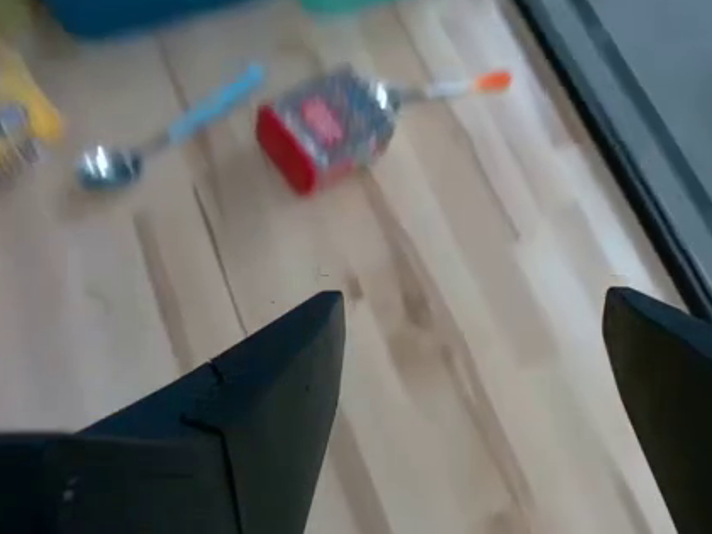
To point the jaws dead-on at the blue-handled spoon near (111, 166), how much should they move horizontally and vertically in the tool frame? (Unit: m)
0.229 meters to the left, 0.038 meters down
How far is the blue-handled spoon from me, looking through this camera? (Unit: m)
approx. 0.370 meters
